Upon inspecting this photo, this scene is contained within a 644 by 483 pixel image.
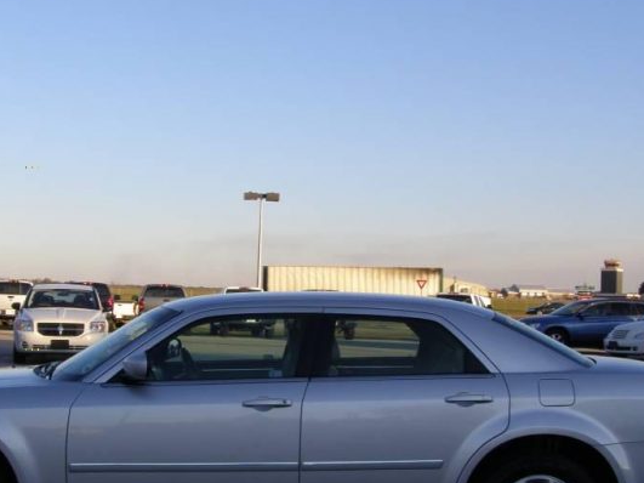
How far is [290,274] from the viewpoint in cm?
5147

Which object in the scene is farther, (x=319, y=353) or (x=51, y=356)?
(x=51, y=356)

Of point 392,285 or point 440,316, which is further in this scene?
point 392,285

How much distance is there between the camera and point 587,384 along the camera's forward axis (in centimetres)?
585

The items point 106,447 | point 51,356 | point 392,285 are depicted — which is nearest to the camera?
point 106,447

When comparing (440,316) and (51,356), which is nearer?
(440,316)

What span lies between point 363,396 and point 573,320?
92.1ft

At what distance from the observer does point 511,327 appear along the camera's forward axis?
606 cm

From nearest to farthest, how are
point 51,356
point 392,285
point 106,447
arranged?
1. point 106,447
2. point 51,356
3. point 392,285

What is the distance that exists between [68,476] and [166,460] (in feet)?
1.71

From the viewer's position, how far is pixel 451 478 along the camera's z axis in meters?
5.59

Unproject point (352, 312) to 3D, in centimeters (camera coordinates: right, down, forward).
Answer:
(17, 40, 604)

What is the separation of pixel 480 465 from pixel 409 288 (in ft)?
143

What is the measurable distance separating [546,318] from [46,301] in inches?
670

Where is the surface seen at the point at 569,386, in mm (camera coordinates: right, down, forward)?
(1339, 787, 5816)

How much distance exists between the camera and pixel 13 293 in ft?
126

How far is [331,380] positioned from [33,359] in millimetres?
15676

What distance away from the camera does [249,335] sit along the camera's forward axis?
20.1ft

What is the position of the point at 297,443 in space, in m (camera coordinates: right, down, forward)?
(-0.13, 1.05, 5.51)

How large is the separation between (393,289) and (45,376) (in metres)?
43.2

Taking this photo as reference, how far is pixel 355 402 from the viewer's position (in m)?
5.63

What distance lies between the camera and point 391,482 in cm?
555

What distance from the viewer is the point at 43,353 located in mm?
19626
